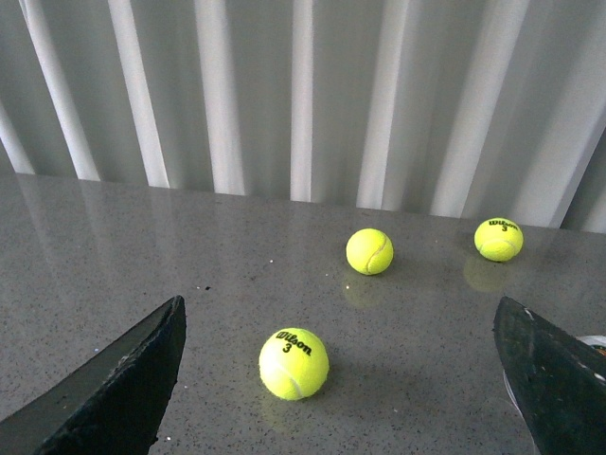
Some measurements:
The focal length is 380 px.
Which way and how far, horizontally and vertically, to line the fingers up with the tennis ball at 294,359? [cm]
=> Left by 1.7 cm and down by 20.3 cm
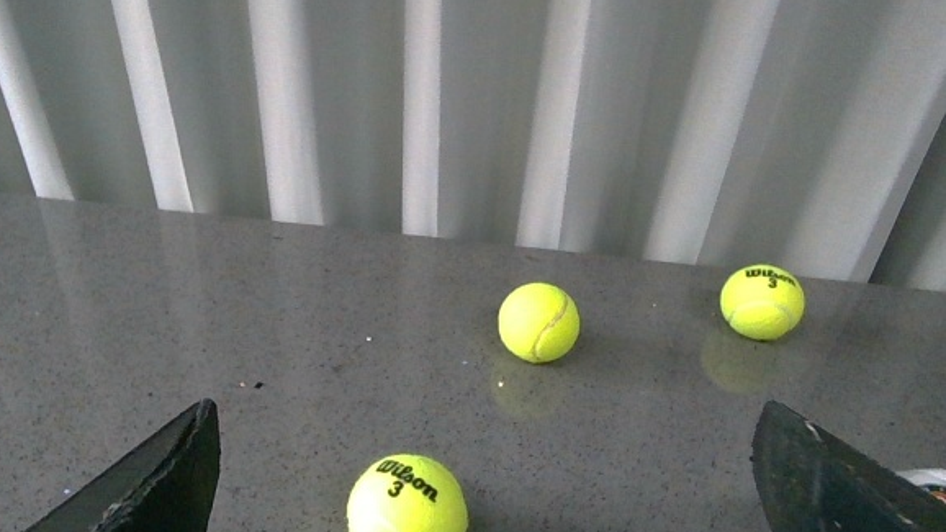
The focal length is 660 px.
Which way and how far, horizontally and vertically, to line the fingers up with the tennis ball at 406,509? [cm]
=> Left by 1.7 cm and down by 20.4 cm
